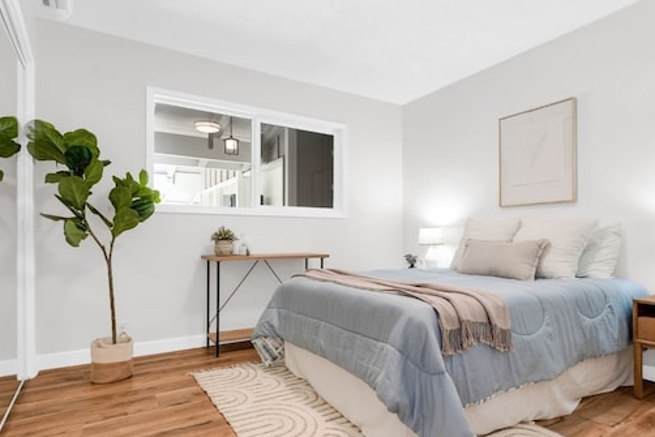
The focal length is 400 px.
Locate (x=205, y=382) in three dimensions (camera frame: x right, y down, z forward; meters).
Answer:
(-0.80, 1.08, 2.63)

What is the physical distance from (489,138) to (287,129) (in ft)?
6.61

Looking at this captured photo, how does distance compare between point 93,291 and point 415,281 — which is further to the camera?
point 93,291

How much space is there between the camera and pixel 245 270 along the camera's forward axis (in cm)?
377

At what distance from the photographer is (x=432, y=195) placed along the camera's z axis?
4.44m

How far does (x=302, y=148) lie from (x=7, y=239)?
2708mm

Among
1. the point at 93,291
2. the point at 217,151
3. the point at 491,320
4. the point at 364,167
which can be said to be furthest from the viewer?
the point at 364,167

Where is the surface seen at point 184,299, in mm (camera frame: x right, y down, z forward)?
(-1222, 696, 3460)

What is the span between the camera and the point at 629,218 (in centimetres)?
280

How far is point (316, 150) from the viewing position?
451 centimetres

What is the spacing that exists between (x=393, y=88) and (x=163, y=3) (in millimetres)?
2370

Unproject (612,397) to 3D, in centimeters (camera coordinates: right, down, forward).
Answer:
(171, 107, 233)

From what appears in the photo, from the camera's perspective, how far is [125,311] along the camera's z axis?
3215 millimetres

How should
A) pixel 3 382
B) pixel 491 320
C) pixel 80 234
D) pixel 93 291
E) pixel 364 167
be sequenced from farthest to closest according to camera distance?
pixel 364 167, pixel 93 291, pixel 80 234, pixel 3 382, pixel 491 320

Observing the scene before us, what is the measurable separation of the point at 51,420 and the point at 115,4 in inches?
105

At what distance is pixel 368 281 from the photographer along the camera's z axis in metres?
2.43

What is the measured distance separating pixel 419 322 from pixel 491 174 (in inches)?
102

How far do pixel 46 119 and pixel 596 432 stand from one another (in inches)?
156

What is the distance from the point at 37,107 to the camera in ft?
9.79

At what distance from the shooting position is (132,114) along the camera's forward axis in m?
3.33

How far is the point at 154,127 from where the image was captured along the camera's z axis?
11.6 feet

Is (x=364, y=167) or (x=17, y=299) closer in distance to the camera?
(x=17, y=299)
